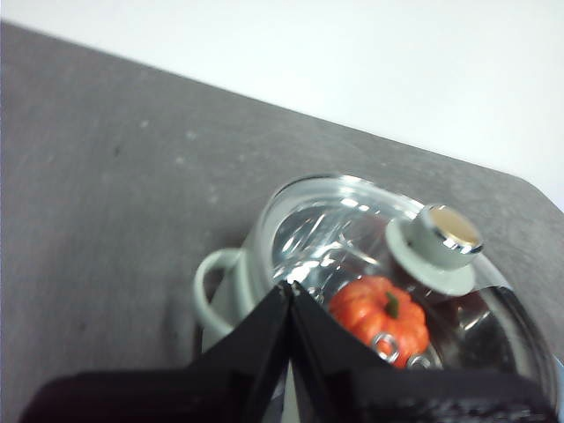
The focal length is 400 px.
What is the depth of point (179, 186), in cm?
49.2
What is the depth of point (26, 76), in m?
0.535
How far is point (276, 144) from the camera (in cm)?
67.0
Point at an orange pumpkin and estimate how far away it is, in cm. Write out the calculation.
Location: (381, 316)
Endpoints: (344, 286), (426, 349)
Size in the image = sqrt((426 - 344)^2 + (349 - 286)^2) = 103 px
True size ≈ 8.1 cm
Distance from the camera = focal length * true size / size in the image = 400 * 8.1 / 103 = 31.5 cm
